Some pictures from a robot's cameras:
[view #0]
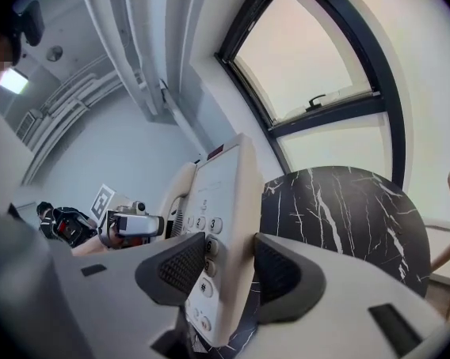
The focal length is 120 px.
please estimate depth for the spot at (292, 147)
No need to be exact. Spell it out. ninety-seven centimetres
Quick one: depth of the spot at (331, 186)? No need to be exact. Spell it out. thirty-six centimetres
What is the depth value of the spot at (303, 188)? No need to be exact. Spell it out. forty-six centimetres
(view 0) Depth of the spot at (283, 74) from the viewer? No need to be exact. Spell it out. sixty-one centimetres
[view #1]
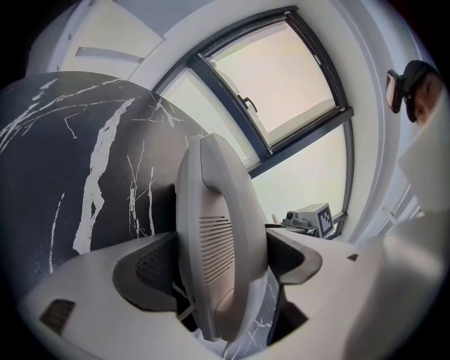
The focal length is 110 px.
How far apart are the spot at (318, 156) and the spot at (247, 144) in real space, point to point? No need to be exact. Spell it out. seventy centimetres
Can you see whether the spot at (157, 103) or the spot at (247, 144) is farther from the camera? the spot at (247, 144)
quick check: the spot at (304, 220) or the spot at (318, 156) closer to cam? the spot at (304, 220)
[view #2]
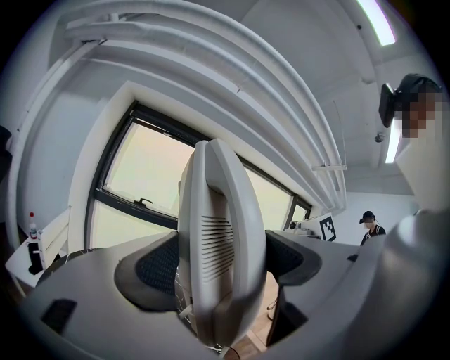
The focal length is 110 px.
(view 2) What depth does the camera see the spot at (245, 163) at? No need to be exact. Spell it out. one hundred twenty-four centimetres
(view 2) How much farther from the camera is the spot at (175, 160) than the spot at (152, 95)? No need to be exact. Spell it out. thirty-six centimetres
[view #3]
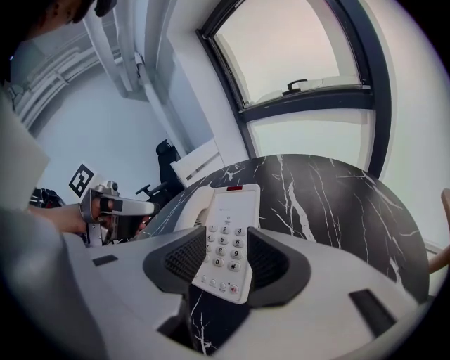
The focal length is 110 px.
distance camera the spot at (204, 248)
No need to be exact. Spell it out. ten centimetres
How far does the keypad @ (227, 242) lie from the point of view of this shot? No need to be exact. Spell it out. sixteen centimetres
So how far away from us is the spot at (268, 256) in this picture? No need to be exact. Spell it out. eight centimetres
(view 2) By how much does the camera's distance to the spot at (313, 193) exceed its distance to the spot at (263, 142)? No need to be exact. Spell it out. fifty-eight centimetres
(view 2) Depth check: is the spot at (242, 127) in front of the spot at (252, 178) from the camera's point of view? yes
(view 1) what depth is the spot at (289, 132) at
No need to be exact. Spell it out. seventy-one centimetres
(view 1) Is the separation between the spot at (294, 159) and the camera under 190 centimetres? yes
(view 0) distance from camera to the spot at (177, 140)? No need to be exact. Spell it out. one hundred eighty centimetres
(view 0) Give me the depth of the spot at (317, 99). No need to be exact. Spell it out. fifty-four centimetres
